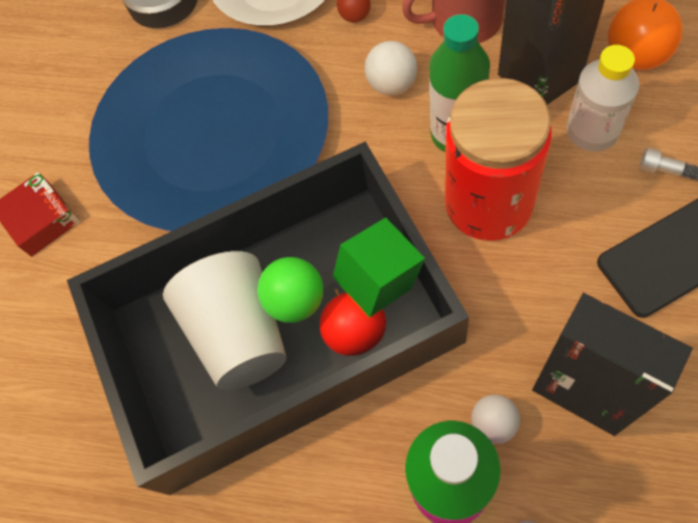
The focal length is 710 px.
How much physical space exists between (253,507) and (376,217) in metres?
0.299

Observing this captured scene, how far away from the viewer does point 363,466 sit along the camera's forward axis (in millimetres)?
630

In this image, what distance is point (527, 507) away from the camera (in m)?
0.600

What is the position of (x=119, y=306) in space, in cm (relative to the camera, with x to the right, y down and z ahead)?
(-22.5, 4.4, 71.5)

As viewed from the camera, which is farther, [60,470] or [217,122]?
[217,122]

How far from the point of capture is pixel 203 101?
804mm

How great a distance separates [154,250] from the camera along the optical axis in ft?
2.156

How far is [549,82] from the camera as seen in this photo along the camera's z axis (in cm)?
71.5

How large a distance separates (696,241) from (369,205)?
0.322 meters

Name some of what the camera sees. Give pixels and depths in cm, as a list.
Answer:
- ball (290, 290): 59.5 cm
- cup (226, 319): 60.8 cm
- bottle (452, 471): 45.1 cm

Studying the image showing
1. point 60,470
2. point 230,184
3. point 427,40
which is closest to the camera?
point 60,470

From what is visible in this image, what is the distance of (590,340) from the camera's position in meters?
0.477

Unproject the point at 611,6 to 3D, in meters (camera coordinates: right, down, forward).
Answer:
(0.300, -0.292, 0.798)

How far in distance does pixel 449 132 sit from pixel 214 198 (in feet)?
0.896

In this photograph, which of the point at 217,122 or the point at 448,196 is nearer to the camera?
the point at 448,196

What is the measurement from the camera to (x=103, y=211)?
0.767 m

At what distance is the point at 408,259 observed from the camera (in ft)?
1.960

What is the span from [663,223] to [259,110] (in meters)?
0.440
